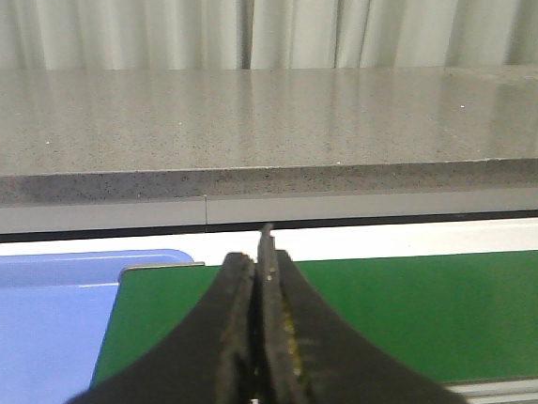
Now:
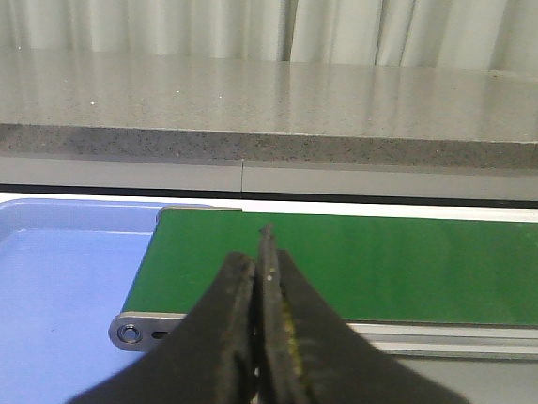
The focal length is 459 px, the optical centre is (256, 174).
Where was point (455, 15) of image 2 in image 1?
[410, 15]
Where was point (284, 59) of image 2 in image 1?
[244, 67]
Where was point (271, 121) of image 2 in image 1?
[232, 152]
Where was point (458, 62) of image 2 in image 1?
[415, 61]
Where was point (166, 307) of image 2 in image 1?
hidden
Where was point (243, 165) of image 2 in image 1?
[206, 199]
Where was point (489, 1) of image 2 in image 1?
[442, 0]
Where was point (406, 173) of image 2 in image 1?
[366, 196]
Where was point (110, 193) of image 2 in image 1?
[72, 236]
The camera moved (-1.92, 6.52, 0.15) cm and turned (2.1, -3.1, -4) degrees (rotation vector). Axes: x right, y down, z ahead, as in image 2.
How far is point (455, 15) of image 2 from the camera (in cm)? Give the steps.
Match in image 1: (410, 15)
Lens distortion: small
Without the rotation = (410, 15) rotated by (-2.1, 3.1, 4) degrees = (447, 43)
Shift in y = 43 - 15 = 28 px
Pixels from centre = 43 - 174 = -131 px
Depth = (focal length · move down - pixels from centre · move ahead) / shift = (459 · 6.52 - (-131) · 0.15) / 28 = (2992.68 - (-19.65)) / 28 = 3012.33 / 28 = 107.6 cm
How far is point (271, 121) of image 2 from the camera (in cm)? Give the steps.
Match in image 1: (232, 152)
Lens distortion: small
Without the rotation = (232, 152) rotated by (-2.1, 3.1, 4) degrees = (258, 168)
Shift in y = 168 - 121 = 47 px
Pixels from centre = 168 - 174 = -6 px
Depth = (focal length · move down - pixels from centre · move ahead) / shift = (459 · 6.52 - (-6) · 0.15) / 47 = (2992.68 - (-0.9)) / 47 = 2993.58 / 47 = 63.7 cm
